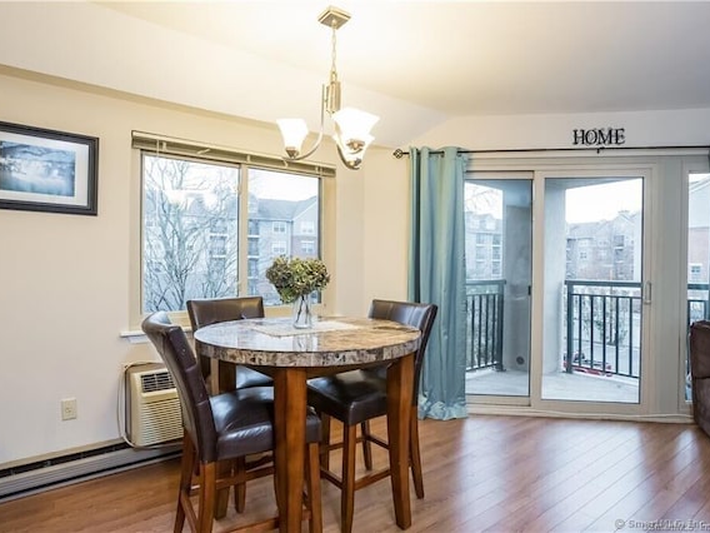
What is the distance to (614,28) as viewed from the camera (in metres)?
2.28

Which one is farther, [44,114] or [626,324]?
[626,324]

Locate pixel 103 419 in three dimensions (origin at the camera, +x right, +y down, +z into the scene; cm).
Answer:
(-142, 86, 250)

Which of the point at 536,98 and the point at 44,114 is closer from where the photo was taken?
the point at 44,114

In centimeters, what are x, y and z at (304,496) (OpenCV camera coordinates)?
(-21, 93, 183)

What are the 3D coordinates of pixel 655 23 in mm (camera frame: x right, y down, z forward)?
(1473, -1192, 2237)

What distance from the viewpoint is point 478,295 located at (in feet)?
12.5

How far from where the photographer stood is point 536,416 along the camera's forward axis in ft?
11.7

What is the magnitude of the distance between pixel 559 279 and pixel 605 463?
1.46 m

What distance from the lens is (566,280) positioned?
12.1 feet

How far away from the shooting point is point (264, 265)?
3300 millimetres

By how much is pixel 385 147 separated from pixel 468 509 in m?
2.61

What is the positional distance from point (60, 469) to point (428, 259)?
8.79ft

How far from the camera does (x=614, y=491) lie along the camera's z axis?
238 cm

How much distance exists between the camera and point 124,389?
100 inches

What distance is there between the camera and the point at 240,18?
7.20 ft

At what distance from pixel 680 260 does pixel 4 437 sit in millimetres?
4498

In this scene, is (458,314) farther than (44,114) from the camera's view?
Yes

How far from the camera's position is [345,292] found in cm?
365

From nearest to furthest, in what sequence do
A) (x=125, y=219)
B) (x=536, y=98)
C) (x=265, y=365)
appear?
(x=265, y=365)
(x=125, y=219)
(x=536, y=98)

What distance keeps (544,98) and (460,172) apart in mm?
756

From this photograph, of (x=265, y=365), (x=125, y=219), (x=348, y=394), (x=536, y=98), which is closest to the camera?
(x=265, y=365)

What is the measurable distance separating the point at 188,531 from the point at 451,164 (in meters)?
2.89
